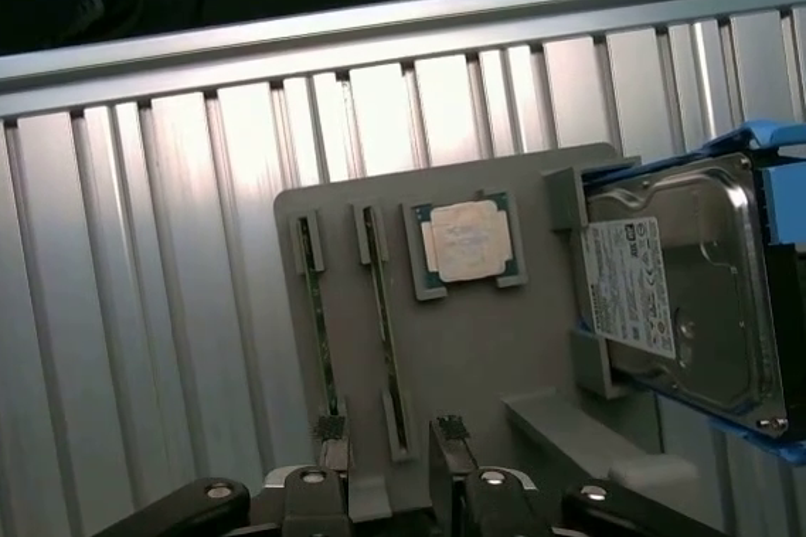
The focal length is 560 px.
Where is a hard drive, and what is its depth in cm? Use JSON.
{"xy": [694, 271], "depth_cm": 21.5}
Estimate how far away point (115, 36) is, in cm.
110.9
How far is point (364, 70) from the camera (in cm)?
33.7
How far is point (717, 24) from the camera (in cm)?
34.4
